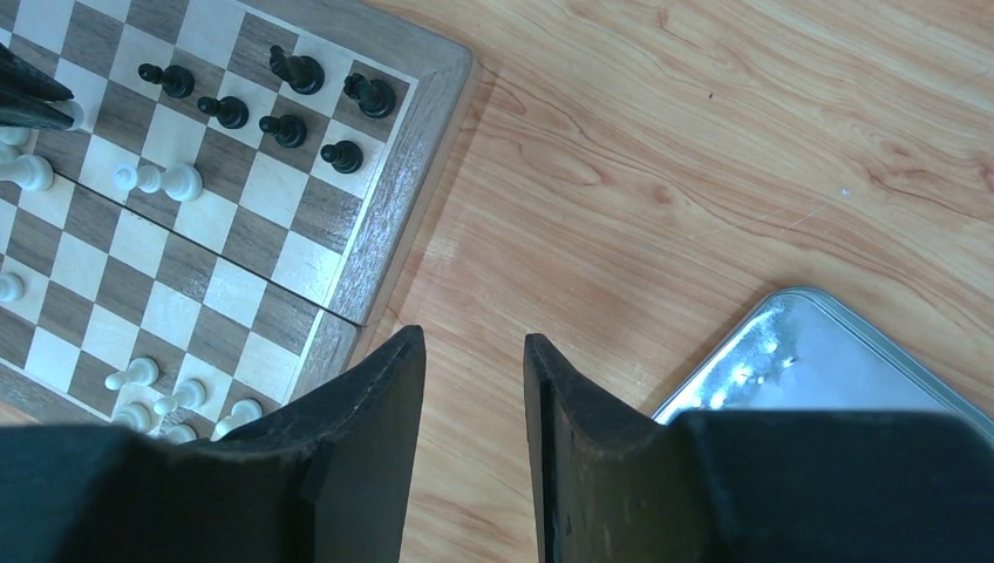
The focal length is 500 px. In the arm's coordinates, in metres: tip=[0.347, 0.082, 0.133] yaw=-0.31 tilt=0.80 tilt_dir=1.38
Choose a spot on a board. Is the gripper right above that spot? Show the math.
Board: at (301, 228)
Going straight down, the gripper lands at: (512, 293)
Gap right in the image ~ -0.104 m
Gap up in the image ~ 0.035 m
Image right, in the arm's axes = (cos(yaw), sin(yaw)) = (cos(-0.31), sin(-0.31)) = (0.952, -0.305)
Image up, in the arm's axes = (-sin(yaw), cos(yaw)) = (0.305, 0.952)
Move = gap right * image right + gap up * image up = -0.104 * (0.952, -0.305) + 0.035 * (0.305, 0.952) = (-0.088, 0.065) m
Target = tip + move = (0.347, 0.082) + (-0.088, 0.065) = (0.259, 0.147) m
Distance to move = sqrt((-0.088)**2 + 0.065**2) = 0.109 m
Lined up (within 0.02 m)? 0.109 >= 0.02, so no
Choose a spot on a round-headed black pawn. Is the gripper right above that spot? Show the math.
Round-headed black pawn: at (342, 153)
Going straight down, the gripper lands at: (512, 293)
Gap right in the image ~ -0.077 m
Gap up in the image ~ 0.070 m
Image right, in the arm's axes = (cos(yaw), sin(yaw)) = (cos(-0.31), sin(-0.31)) = (0.952, -0.305)
Image up, in the arm's axes = (-sin(yaw), cos(yaw)) = (0.305, 0.952)
Move = gap right * image right + gap up * image up = -0.077 * (0.952, -0.305) + 0.070 * (0.305, 0.952) = (-0.052, 0.090) m
Target = tip + move = (0.347, 0.082) + (-0.052, 0.090) = (0.295, 0.172) m
Distance to move = sqrt((-0.052)**2 + 0.090**2) = 0.104 m
Lined up (within 0.02 m)? 0.104 >= 0.02, so no
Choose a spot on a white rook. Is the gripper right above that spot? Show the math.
White rook: at (140, 374)
Going straight down, the gripper lands at: (512, 293)
Gap right in the image ~ -0.200 m
Gap up in the image ~ -0.042 m
Image right, in the arm's axes = (cos(yaw), sin(yaw)) = (cos(-0.31), sin(-0.31)) = (0.952, -0.305)
Image up, in the arm's axes = (-sin(yaw), cos(yaw)) = (0.305, 0.952)
Move = gap right * image right + gap up * image up = -0.200 * (0.952, -0.305) + (-0.042) * (0.305, 0.952) = (-0.203, 0.021) m
Target = tip + move = (0.347, 0.082) + (-0.203, 0.021) = (0.144, 0.103) m
Distance to move = sqrt((-0.203)**2 + 0.021**2) = 0.204 m
Lined up (within 0.02 m)? 0.204 >= 0.02, so no
